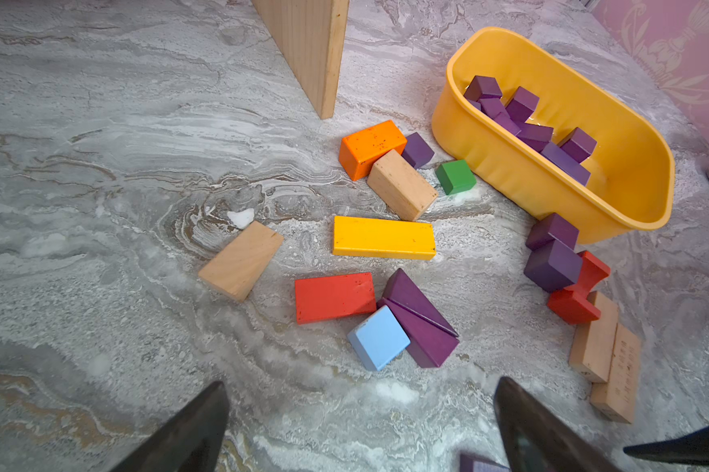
Query: On the screen, to get to the light blue block at pixel (377, 338), which vertical direction does the yellow storage bin at pixel (625, 200) need to take?
Result: down
Query: In camera terms, the target is the yellow storage bin at pixel (625, 200): what left/right, up/down and forward/back move should the small cube at pixel (455, 175) make to get there? (in centimeters) Roughly is fine. Positive means right and up and forward.
Result: (+19, -2, +2)
Query: To place the yellow storage bin at pixel (625, 200) at the light blue block at pixel (377, 338), which direction across the image would it travel, left or right?
Result: left
